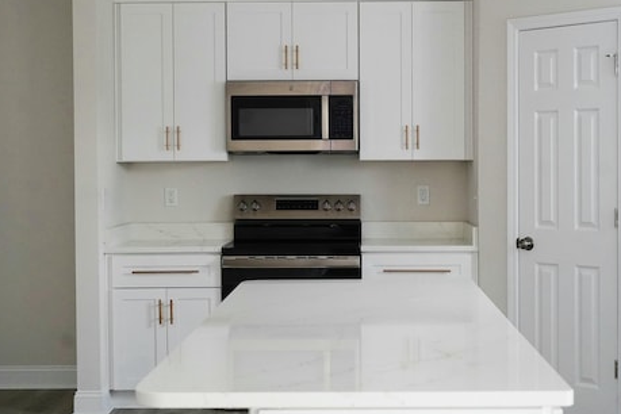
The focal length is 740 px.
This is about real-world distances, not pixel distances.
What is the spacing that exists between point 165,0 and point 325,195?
143cm

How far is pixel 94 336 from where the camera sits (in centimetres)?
400

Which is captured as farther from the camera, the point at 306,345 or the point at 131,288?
the point at 131,288

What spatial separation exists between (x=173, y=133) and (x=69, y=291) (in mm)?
1152

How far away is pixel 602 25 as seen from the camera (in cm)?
337

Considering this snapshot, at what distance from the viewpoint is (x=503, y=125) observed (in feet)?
12.2

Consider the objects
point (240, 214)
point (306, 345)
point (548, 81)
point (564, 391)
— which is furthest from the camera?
point (240, 214)

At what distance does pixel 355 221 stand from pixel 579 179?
135 centimetres

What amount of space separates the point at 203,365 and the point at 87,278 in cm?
266

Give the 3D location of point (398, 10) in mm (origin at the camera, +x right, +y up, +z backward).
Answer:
(489, 1095, -4055)

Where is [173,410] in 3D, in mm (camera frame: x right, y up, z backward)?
(-701, -1048, -3855)

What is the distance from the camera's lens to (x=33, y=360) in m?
4.46

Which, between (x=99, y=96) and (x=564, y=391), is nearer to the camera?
(x=564, y=391)

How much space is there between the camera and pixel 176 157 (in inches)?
165

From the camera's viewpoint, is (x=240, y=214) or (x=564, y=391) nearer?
(x=564, y=391)

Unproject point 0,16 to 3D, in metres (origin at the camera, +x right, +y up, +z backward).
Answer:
(-1.80, 1.11, -4.39)

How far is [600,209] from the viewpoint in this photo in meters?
3.42

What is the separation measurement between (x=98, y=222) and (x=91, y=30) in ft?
3.32

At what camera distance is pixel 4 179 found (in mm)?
4438

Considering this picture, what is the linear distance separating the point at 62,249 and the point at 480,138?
2502mm

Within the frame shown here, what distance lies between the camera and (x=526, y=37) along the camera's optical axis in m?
3.62

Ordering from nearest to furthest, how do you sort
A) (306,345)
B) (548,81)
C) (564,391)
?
(564,391)
(306,345)
(548,81)

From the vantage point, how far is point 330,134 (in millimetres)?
4073
